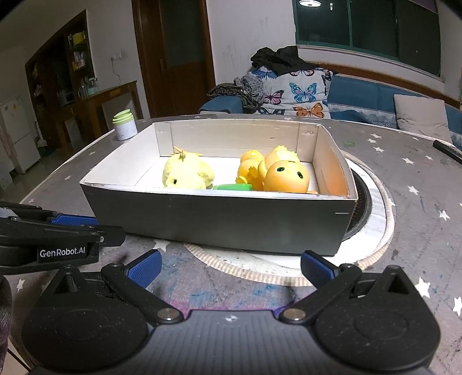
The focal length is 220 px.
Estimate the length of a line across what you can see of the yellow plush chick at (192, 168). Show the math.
Actual size ≈ 6.0 cm
Edge pixels: (164, 166), (213, 171)
Size in the image = √((213 − 164)² + (171 − 166)²) = 49 px
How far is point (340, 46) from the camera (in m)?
1.728
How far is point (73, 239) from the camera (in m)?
0.094
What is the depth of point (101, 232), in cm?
15.0
